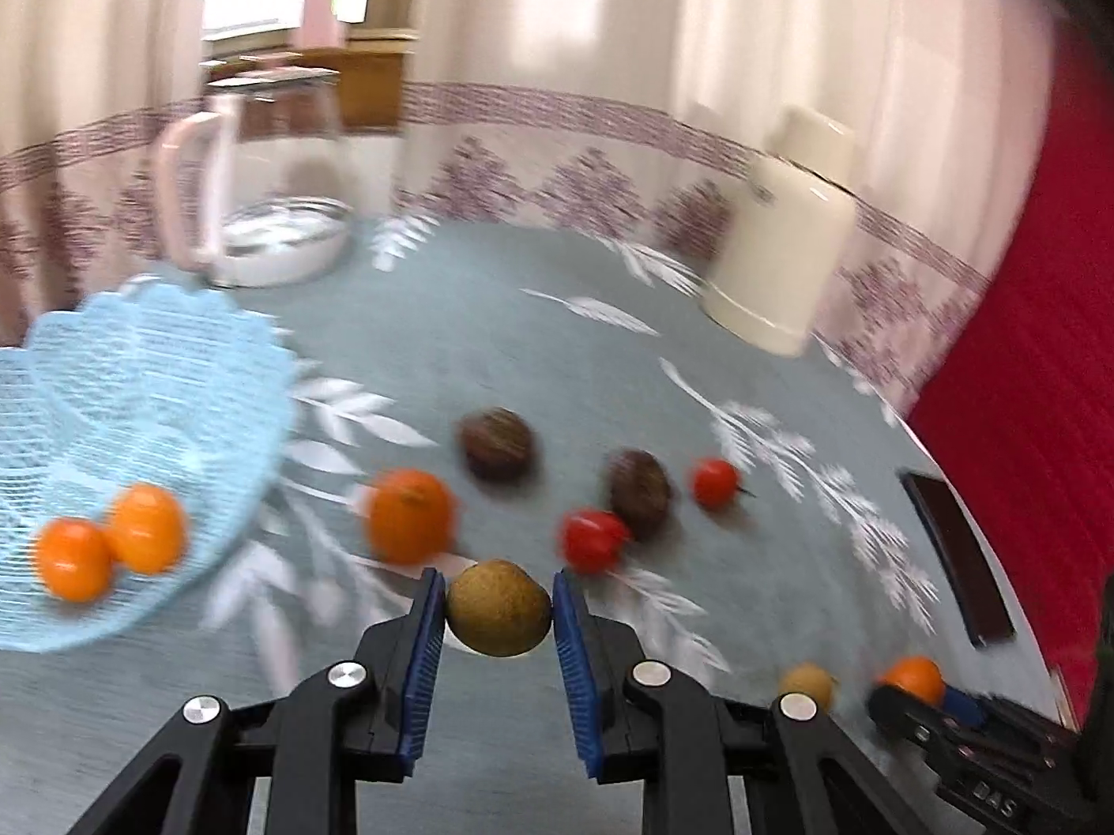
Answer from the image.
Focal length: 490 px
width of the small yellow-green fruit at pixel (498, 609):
1 inch
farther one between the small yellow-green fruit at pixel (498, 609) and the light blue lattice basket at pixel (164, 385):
the light blue lattice basket
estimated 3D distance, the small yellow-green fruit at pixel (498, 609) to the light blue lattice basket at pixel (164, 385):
10 inches
